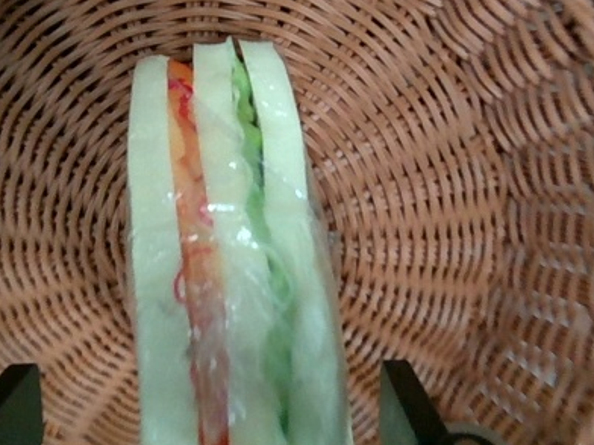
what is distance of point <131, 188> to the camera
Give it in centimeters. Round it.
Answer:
Somewhere near 16 cm.
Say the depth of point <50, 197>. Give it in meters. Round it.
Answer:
It's 0.21 m away.
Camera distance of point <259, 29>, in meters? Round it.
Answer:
About 0.20 m.
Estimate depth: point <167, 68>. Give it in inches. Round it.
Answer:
Close to 7 in.
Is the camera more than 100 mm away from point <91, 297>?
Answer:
Yep.
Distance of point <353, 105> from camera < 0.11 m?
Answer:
Nope.
